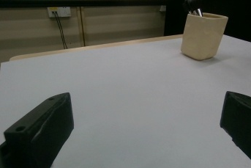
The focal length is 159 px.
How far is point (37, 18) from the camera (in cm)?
122.3
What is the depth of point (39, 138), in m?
0.062
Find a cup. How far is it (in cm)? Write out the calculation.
Pixel: (203, 34)
Edges: (183, 31), (220, 40)
Size in pixels = √((220 - 183)² + (40 - 31)²) = 38 px
Physical size ≈ 9.6 cm
Depth = focal length × physical size / size in pixels = 159 × 9.6 / 38 = 40.2 cm
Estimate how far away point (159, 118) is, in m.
0.241
